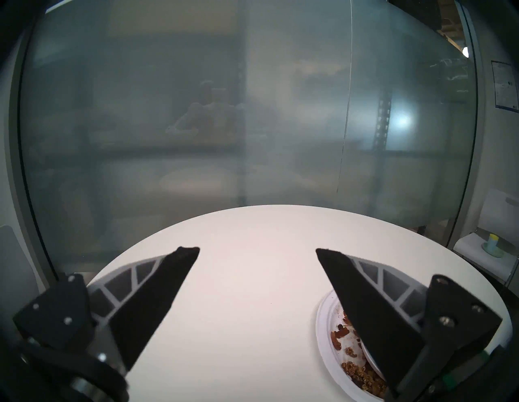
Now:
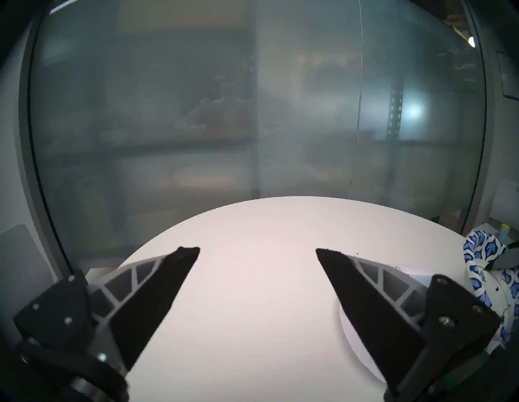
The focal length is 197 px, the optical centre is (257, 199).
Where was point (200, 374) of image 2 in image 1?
[177, 380]
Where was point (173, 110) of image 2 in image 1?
[162, 114]
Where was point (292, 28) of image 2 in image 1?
[284, 37]
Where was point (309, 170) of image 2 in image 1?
[296, 178]
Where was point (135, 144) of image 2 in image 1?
[123, 147]
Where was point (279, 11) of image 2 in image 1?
[271, 19]
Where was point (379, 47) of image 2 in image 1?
[368, 57]
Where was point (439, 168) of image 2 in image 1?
[426, 177]
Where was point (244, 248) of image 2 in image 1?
[228, 254]
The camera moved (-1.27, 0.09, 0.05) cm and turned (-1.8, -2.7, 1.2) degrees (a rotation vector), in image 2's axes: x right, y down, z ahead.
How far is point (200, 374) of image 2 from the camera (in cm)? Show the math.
Same point in image 1: (177, 380)
Lens distortion: too large to triangulate
Estimated depth ≈ 20.6 cm
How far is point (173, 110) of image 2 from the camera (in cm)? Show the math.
Same point in image 1: (162, 114)
Lens distortion: too large to triangulate
Estimated depth ≈ 67.6 cm
